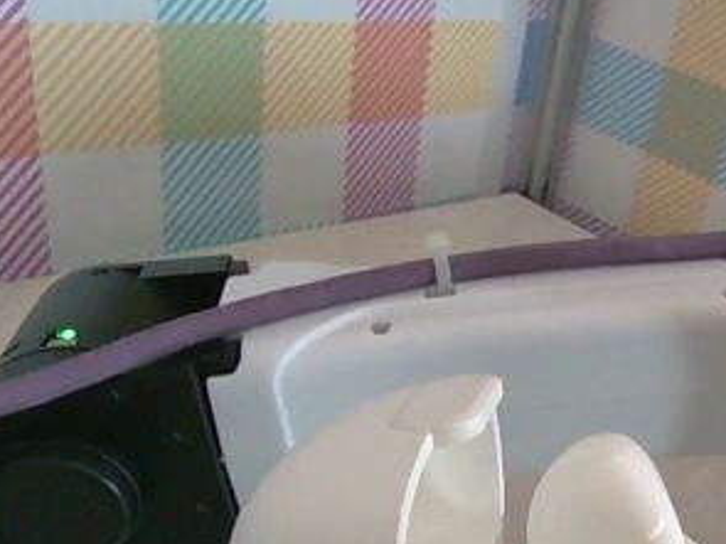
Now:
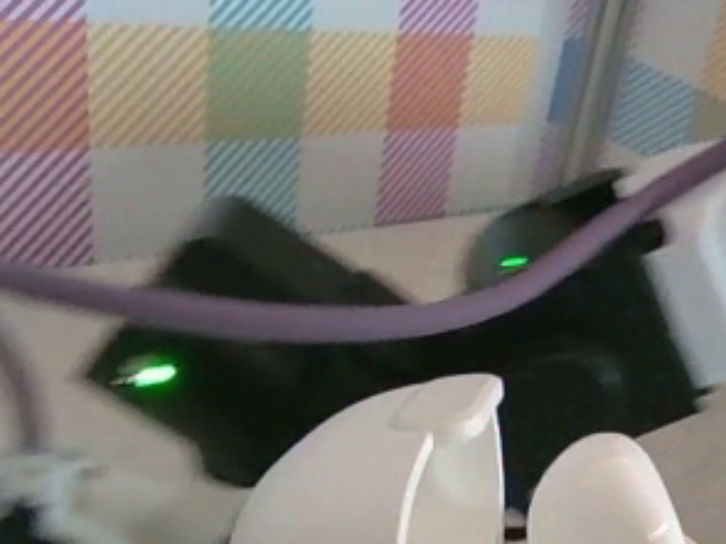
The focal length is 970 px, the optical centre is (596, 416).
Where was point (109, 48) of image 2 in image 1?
[55, 48]
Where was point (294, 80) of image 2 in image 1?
[250, 74]
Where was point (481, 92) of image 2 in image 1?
[444, 79]
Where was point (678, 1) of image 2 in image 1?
out of view
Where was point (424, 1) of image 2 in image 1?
out of view
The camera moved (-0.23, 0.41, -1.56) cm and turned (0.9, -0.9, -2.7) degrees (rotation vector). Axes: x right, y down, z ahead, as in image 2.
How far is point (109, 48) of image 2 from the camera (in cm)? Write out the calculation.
Match in image 1: (55, 48)
Lens distortion: too large to triangulate
Depth by eye ≈ 65.9 cm
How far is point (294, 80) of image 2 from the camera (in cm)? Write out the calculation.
Match in image 1: (250, 74)
Lens distortion: small
Corrected for the turn = (250, 74) rotated by (-0.9, 0.9, 2.7) degrees = (285, 77)
Shift in x = 285 - 294 = -9 px, too small to triangulate
Depth by eye ≈ 77.8 cm
